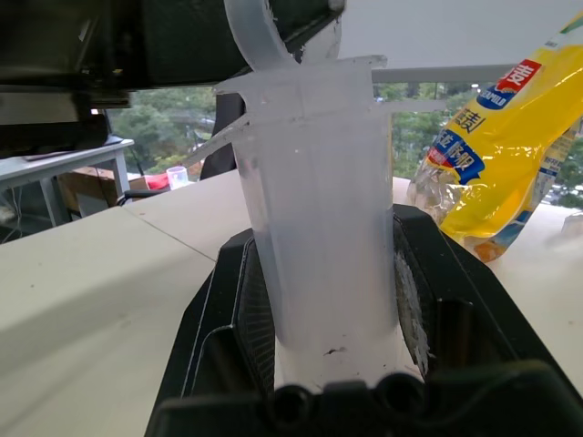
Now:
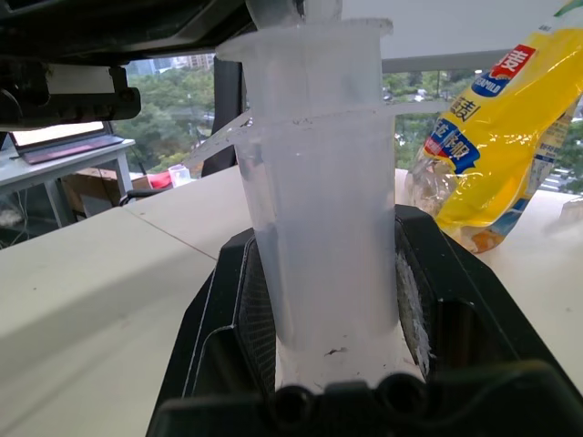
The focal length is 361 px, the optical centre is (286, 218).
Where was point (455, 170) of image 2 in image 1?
[460, 181]
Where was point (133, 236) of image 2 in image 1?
[132, 236]
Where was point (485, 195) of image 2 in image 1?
[489, 206]
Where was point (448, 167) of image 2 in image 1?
[453, 177]
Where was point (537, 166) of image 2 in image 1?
[541, 179]
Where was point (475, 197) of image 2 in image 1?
[478, 207]
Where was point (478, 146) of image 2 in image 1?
[483, 157]
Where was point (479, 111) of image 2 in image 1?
[484, 123]
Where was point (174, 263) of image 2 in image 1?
[173, 264]
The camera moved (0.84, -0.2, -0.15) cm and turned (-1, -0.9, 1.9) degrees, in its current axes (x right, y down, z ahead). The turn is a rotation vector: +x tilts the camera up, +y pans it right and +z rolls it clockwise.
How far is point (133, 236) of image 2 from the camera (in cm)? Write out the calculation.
In image 1: (132, 236)
Lens distortion: small
Without the rotation = (132, 236) rotated by (1, 0.9, -1.9) degrees = (139, 235)
Parallax in x = 139 - 133 = 6 px, too small to triangulate
Estimated depth ≈ 44.9 cm
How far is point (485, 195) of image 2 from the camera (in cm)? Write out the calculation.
In image 1: (489, 206)
Lens distortion: small
Without the rotation = (489, 206) rotated by (1, 0.9, -1.9) degrees = (496, 193)
Parallax in x = 496 - 485 = 11 px
Pixels from centre = 496 - 286 = 210 px
Depth = (focal length × move right - pixels from centre × move ahead) / parallax = (361 × 0.84 - 210 × (-0.15)) / 11 = (303.24 - (-31.5)) / 11 = 334.74 / 11 = 30.4 cm
